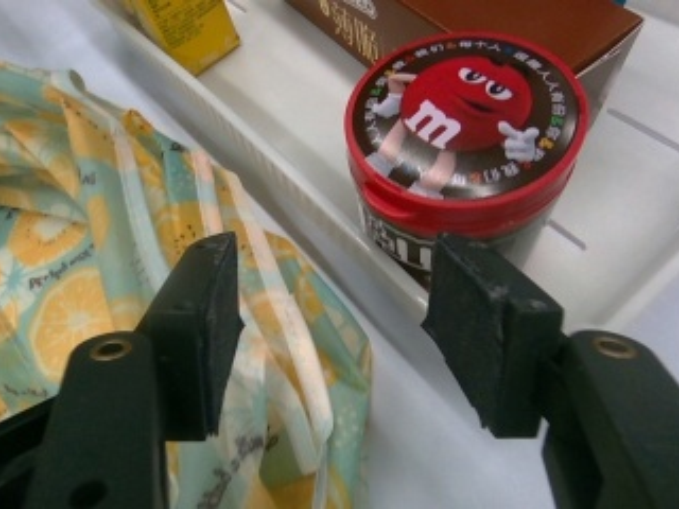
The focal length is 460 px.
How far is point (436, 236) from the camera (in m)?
0.126
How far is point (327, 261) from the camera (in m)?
0.199
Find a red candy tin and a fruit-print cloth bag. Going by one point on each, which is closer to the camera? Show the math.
Red candy tin: pixel (467, 115), depth ≈ 12.4 cm
Fruit-print cloth bag: pixel (39, 206), depth ≈ 23.3 cm
Comparison: 12.4 < 23.3
Closer to the camera: red candy tin
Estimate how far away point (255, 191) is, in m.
0.222
